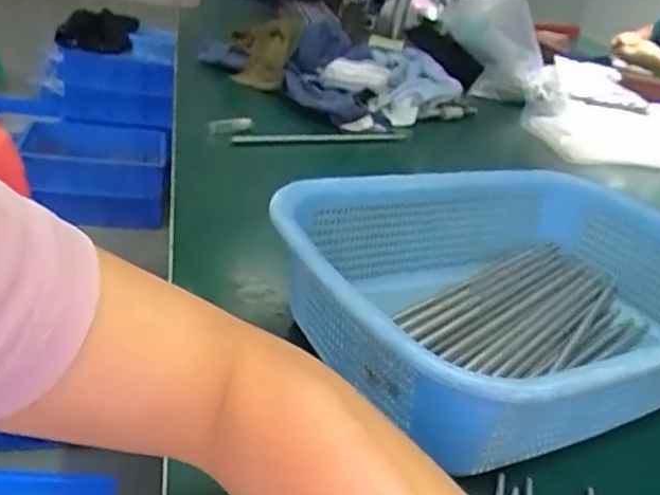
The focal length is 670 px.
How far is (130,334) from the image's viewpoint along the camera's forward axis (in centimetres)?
24.2

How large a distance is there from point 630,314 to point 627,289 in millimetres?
22

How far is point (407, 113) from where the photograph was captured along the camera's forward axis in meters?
0.881

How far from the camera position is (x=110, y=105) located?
1757mm

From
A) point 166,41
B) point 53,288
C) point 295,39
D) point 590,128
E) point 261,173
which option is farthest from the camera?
point 166,41

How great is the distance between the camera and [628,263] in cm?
54.9

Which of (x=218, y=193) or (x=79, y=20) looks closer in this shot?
(x=218, y=193)

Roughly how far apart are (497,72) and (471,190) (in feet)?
2.006

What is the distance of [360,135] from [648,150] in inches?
19.41

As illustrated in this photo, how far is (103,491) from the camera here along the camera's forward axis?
1.128 m

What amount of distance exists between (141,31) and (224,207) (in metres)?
1.062

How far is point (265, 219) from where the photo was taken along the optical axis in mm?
752

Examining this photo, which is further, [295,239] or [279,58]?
[279,58]

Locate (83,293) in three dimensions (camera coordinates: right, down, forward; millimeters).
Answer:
(-78, 15, 217)

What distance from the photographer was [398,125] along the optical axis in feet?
2.884

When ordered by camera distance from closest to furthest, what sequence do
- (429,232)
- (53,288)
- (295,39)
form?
(53,288), (429,232), (295,39)

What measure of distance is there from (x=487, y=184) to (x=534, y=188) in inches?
1.68

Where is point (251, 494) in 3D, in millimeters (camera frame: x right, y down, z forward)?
(-30, 94, 250)

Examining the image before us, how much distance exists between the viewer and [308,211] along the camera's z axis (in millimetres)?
471

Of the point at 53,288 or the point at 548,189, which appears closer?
the point at 53,288

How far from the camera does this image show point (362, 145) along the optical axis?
836mm

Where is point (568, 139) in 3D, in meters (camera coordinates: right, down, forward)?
(0.331, -0.150, 0.920)

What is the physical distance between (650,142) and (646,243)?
1.794 feet
